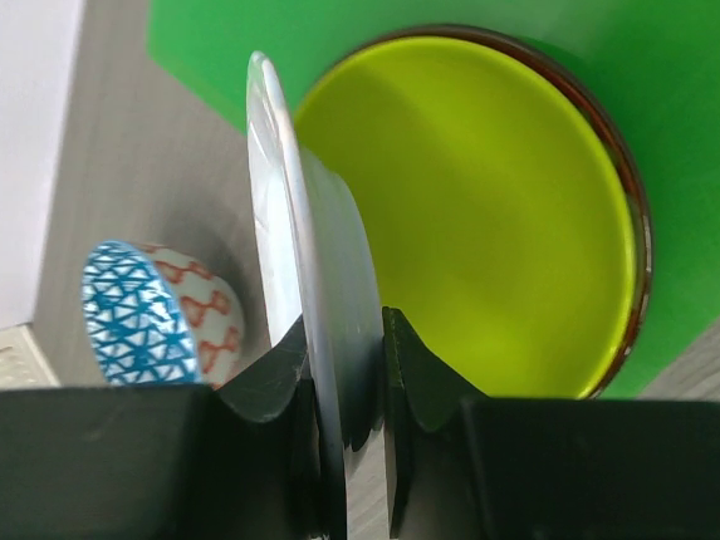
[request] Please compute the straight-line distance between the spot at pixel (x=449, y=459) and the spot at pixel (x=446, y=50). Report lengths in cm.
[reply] Roughly 14.0cm
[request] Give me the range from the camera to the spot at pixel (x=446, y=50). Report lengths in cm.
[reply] Roughly 15.3cm
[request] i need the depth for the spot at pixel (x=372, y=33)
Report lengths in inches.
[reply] Roughly 7.8in
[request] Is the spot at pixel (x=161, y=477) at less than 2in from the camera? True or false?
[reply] True
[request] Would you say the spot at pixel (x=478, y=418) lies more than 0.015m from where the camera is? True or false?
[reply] True
